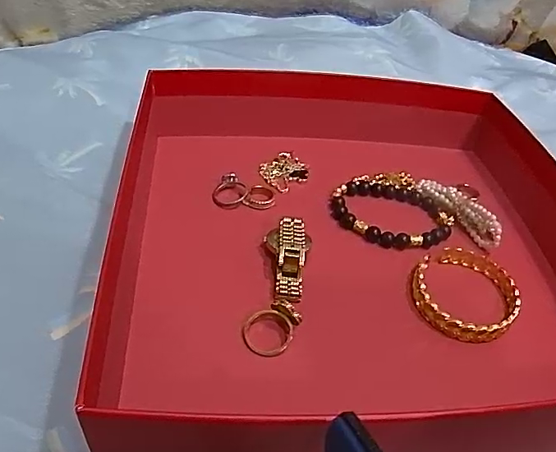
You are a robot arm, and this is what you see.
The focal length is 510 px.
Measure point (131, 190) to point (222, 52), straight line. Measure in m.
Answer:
0.233 meters
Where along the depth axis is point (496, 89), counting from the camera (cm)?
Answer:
That's 41.5 centimeters.
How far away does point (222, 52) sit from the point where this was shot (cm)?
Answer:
Approximately 41.4 centimeters.
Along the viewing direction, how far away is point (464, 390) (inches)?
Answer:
It's 7.8 inches away.
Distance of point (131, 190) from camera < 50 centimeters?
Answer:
Yes.
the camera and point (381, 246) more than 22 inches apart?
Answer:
No.
